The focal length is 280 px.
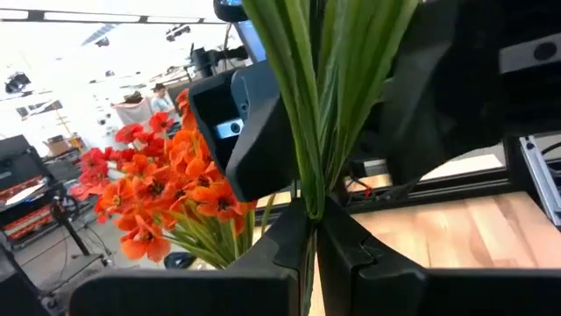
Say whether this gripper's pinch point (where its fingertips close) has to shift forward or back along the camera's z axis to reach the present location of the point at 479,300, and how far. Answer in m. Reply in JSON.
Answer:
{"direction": "back", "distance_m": 0.074}

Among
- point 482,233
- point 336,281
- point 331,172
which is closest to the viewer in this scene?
point 336,281

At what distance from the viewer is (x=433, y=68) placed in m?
0.101

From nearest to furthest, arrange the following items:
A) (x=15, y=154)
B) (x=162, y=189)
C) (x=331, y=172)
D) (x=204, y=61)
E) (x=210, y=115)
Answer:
(x=331, y=172)
(x=210, y=115)
(x=162, y=189)
(x=204, y=61)
(x=15, y=154)

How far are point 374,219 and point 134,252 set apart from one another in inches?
20.28

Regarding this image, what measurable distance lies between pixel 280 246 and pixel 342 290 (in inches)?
0.70

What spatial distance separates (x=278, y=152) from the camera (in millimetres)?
115

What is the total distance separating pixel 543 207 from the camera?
473 mm

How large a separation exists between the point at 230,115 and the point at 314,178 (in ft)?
0.274

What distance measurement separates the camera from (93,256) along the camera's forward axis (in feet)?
9.759

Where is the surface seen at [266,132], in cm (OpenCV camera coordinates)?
(-0.6, -1.1, 10.9)

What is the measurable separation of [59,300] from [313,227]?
3295 millimetres

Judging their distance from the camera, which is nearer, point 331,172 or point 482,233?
point 331,172

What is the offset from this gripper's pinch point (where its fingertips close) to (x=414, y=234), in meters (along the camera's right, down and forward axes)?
(0.235, 0.119, 0.419)

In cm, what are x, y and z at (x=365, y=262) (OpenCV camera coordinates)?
(1.8, 2.2, 6.0)

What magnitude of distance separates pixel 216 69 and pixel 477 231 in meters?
0.975

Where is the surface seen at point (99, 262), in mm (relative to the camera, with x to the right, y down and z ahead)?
(-1895, 1044, 2902)

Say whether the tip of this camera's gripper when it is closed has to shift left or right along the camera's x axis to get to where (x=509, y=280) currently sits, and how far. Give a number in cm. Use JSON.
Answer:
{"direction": "right", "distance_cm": 1.8}

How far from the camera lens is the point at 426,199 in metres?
0.600

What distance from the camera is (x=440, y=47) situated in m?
0.100

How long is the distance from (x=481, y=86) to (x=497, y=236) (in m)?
0.464

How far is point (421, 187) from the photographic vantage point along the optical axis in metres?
0.630

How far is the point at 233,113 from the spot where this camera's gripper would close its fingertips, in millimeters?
78

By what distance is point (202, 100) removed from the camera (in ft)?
0.543

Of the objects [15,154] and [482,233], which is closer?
[482,233]

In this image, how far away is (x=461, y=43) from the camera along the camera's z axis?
100mm

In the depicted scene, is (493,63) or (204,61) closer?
(493,63)
